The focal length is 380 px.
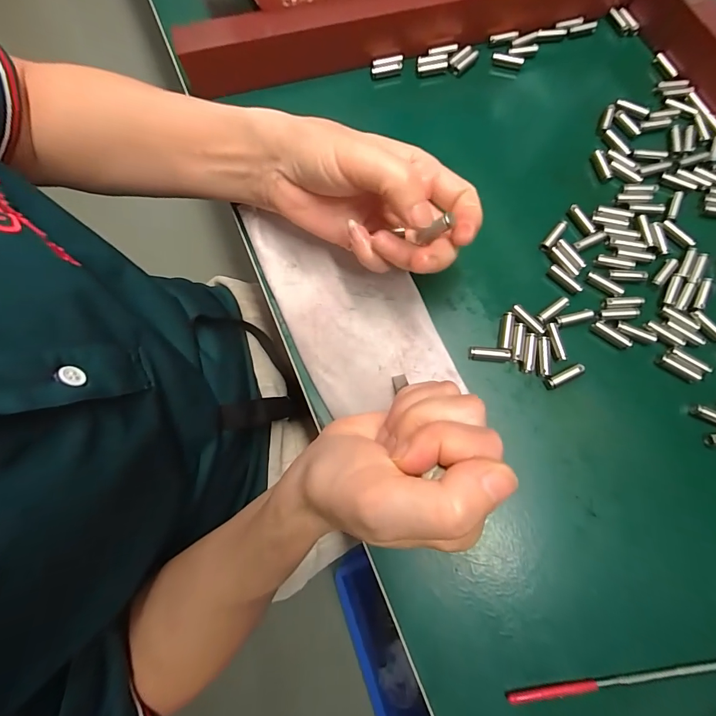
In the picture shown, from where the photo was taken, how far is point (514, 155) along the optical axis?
0.486 meters

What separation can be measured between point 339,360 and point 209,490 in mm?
163

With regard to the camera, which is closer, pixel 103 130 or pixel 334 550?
pixel 103 130

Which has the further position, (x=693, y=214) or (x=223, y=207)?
(x=223, y=207)

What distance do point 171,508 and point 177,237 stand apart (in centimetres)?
98.8

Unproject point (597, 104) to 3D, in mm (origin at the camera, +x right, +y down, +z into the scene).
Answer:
(282, -299, 411)

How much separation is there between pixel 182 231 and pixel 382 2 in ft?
3.097

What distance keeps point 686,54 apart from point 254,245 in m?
0.367

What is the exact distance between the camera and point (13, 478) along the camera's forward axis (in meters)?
0.155

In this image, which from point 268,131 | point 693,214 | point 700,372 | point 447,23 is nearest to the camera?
point 268,131

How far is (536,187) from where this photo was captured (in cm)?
49.6

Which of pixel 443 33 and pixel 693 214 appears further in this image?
pixel 443 33

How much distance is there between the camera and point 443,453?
0.138 metres

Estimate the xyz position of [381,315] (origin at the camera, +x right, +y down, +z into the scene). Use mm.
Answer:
(16, -29, 248)

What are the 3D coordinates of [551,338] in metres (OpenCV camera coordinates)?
(0.124, -0.013, 0.234)

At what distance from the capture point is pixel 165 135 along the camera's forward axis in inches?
8.92

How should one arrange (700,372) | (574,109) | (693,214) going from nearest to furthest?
(700,372) → (693,214) → (574,109)

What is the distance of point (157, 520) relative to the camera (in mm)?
238

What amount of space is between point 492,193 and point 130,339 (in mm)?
496

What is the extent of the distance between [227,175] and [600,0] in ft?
1.120

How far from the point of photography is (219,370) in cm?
35.4

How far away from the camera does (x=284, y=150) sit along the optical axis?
0.642 ft

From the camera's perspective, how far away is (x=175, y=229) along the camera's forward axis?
3.460 feet
